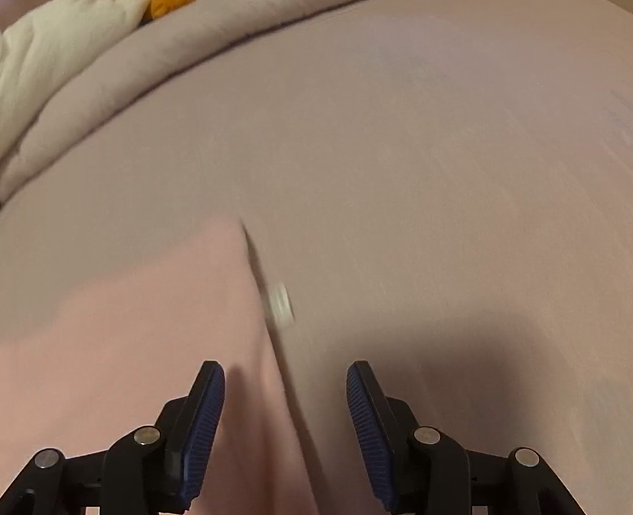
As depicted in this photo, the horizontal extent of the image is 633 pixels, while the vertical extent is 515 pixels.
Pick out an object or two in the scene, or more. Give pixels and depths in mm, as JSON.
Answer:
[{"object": "white blanket", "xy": [21, 74], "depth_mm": 268}, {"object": "small white label", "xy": [279, 303], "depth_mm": 141}]

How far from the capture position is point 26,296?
8.19 inches

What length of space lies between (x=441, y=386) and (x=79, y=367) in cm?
17.5

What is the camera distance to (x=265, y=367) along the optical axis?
0.418ft

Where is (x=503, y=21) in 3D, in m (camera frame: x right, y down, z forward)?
(0.173, -0.215, 0.231)

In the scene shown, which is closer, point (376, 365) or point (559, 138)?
point (376, 365)

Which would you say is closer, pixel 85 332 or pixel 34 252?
pixel 85 332

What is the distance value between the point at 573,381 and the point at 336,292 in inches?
3.85

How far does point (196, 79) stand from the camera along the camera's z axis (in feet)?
0.991

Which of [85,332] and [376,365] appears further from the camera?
[85,332]

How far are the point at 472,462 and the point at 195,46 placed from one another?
0.397 m

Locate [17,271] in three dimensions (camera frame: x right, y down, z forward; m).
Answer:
(-0.272, 0.007, 0.235)

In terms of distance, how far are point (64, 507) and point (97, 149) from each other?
1.137 feet

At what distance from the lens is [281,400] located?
0.119 m

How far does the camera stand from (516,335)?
0.107 m

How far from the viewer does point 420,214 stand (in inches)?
5.73

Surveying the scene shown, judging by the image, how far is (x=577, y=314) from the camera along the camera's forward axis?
4.06 inches

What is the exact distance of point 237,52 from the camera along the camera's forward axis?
311mm
